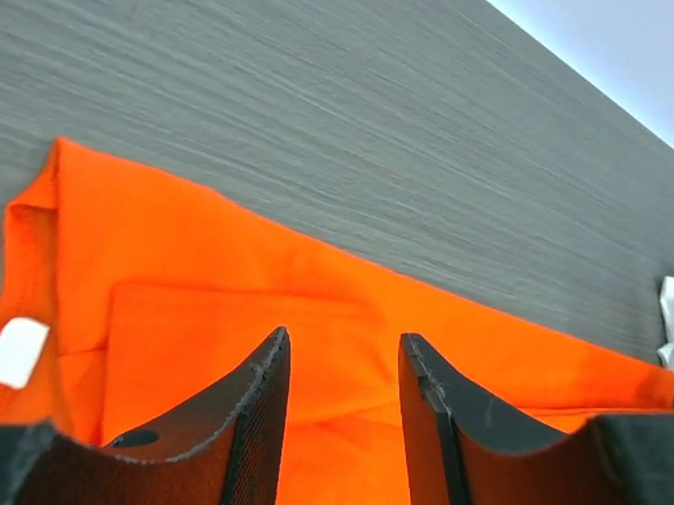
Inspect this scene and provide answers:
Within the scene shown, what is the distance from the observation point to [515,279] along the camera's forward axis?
42.8 cm

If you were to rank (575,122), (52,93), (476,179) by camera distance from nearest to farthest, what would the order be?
(52,93) → (476,179) → (575,122)

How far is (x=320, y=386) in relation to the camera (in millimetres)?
269

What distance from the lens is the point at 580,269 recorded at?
0.490m

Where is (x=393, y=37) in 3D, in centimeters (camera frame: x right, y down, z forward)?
(4.5, -17.0, 41.9)

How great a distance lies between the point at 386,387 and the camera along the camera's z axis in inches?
11.52

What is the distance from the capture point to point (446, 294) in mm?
361

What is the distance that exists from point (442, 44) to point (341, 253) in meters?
0.245

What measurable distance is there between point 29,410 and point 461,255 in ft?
0.963

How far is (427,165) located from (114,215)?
0.240 meters

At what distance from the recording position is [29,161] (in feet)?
0.806

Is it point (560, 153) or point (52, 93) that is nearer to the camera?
point (52, 93)

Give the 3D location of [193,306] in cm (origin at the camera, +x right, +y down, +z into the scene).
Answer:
(-6.9, 2.6, 25.1)

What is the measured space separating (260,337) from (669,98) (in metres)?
0.637

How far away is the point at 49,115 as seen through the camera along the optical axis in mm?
256

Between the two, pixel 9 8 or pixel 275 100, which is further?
pixel 275 100

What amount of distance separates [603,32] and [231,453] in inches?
24.67

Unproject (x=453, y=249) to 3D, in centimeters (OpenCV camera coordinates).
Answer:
(8.8, -0.2, 39.3)

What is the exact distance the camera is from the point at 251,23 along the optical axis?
1.120ft

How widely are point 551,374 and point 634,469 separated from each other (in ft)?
1.367

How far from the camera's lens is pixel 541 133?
514 millimetres

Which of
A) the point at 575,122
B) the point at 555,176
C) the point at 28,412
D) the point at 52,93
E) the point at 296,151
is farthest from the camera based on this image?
the point at 575,122

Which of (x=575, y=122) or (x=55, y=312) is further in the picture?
(x=575, y=122)
